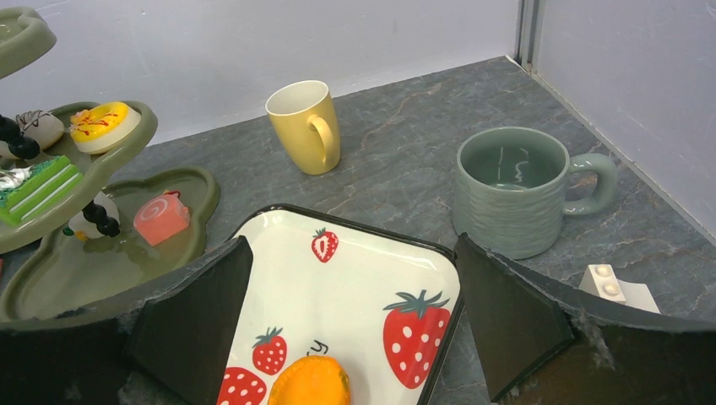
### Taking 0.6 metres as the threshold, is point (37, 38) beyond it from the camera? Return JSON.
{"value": false}

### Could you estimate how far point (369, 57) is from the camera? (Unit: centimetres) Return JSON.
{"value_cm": 62.4}

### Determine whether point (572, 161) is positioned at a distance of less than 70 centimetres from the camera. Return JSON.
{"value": true}

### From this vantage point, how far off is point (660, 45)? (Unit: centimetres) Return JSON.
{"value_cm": 37.5}

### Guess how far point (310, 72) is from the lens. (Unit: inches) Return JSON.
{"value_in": 24.9}

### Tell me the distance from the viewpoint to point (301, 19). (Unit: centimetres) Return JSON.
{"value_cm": 57.3}

